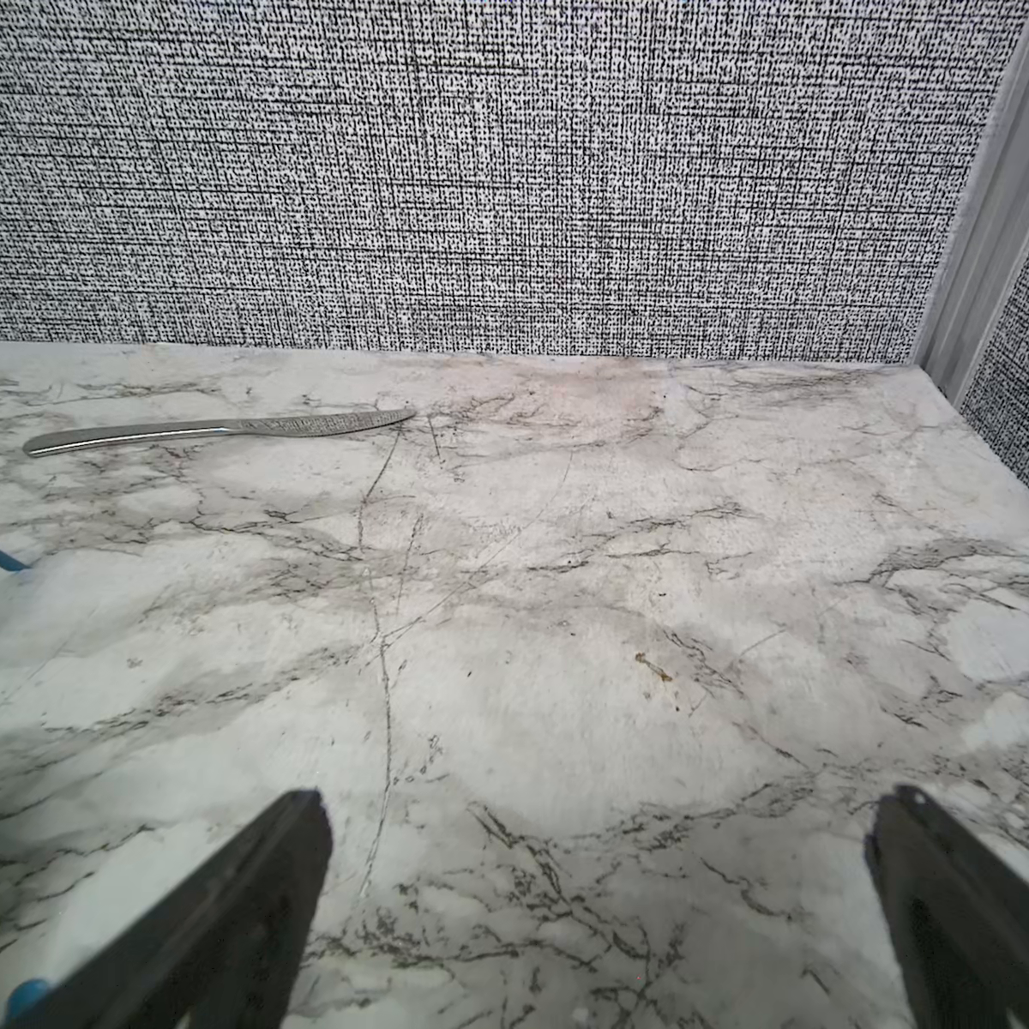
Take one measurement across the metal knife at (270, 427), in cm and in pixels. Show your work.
True size ≈ 23.8 cm
Opposite edges: (24, 445), (411, 417)
Size in the image = sqrt((411 - 24)^2 + (445 - 417)^2) = 388 px
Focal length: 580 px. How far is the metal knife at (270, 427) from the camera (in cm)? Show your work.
Depth = focal length * true size / size in the image = 580 * 23.8 / 388 = 35.6 cm
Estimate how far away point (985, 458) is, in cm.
36.6
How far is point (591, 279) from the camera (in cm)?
46.0
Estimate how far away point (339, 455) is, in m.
0.358
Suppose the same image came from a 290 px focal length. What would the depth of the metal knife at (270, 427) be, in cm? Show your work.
Depth = focal length * true size / size in the image = 290 * 23.8 / 388 = 17.8 cm
